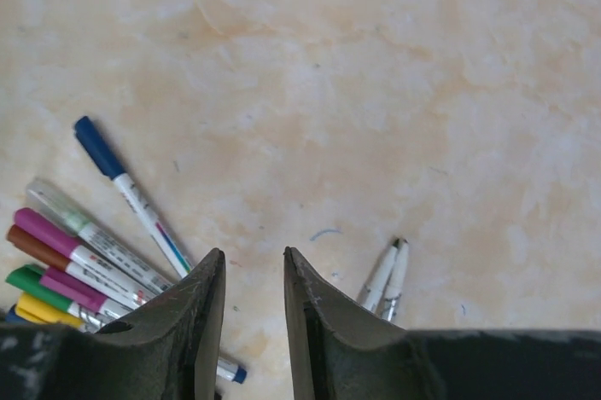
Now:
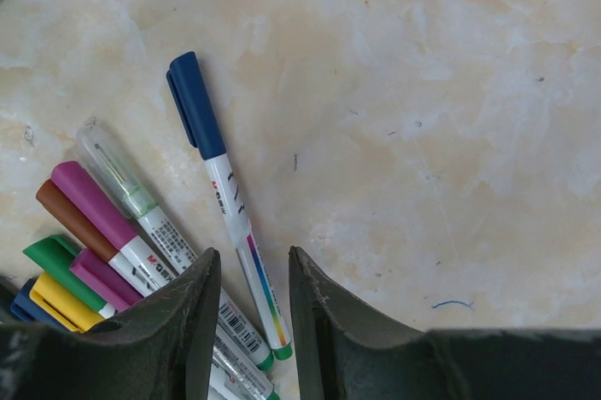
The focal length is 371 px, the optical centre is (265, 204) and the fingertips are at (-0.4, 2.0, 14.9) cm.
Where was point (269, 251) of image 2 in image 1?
[176, 231]
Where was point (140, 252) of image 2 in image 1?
[83, 255]
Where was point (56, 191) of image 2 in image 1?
[19, 230]
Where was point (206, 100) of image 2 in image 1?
[102, 142]
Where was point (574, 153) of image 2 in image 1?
[361, 103]
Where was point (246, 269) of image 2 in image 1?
[162, 248]
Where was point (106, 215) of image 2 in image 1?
[56, 236]
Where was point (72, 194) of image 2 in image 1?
[30, 229]
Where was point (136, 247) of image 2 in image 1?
[80, 252]
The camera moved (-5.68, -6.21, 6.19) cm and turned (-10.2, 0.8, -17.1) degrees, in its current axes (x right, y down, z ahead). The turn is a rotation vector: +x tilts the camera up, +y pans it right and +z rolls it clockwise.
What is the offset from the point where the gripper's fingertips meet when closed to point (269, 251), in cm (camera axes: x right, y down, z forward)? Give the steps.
Same point in image 1: (176, 231)
Lens distortion: small
With the camera's turn undone = (176, 231) rotated by (10.2, -0.8, 17.1) degrees = (176, 137)
Disparity in y = 137 - 251 = -114 px
Pixels from centre = 137 - 204 = -67 px
Depth = (focal length * move down - pixels from centre * move ahead) / disparity = (371 * (-6.21) - (-67) * 6.19) / (-114) = (-2303.91 - (-414.73)) / (-114) = -1889.18 / (-114) = 16.6 cm
Right of the camera = (x - centre x) * depth / focal length = (269 - 265) * 16.6 / 371 = 0.2 cm
Down from the camera = (y - centre y) * depth / focal length = (251 - 204) * 16.6 / 371 = 2.1 cm
From the fingertips = (right, down, depth) - fingertips = (0.2, 2.1, 16.6) - (-0.4, 2.0, 14.9) = (0.6, 0.1, 1.7) cm
Between the fingers? maybe
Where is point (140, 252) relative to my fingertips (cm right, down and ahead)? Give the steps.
Same point in image 1: (83, 255)
Lens distortion: small
With the camera's turn undone = (83, 255) rotated by (10.2, -0.8, 17.1) degrees = (79, 133)
Disparity in y = 133 - 252 = -119 px
Pixels from centre = 133 - 204 = -71 px
Depth = (focal length * move down - pixels from centre * move ahead) / disparity = (371 * (-6.21) - (-71) * 6.19) / (-119) = (-2303.91 - (-439.49)) / (-119) = -1864.42 / (-119) = 15.7 cm
Right of the camera = (x - centre x) * depth / focal length = (140 - 265) * 15.7 / 371 = -5.3 cm
Down from the camera = (y - centre y) * depth / focal length = (252 - 204) * 15.7 / 371 = 2.0 cm
From the fingertips = (right, down, depth) - fingertips = (-5.3, 2.0, 15.7) - (-0.4, 2.0, 14.9) = (-4.9, 0.0, 0.8) cm
Between the fingers? maybe
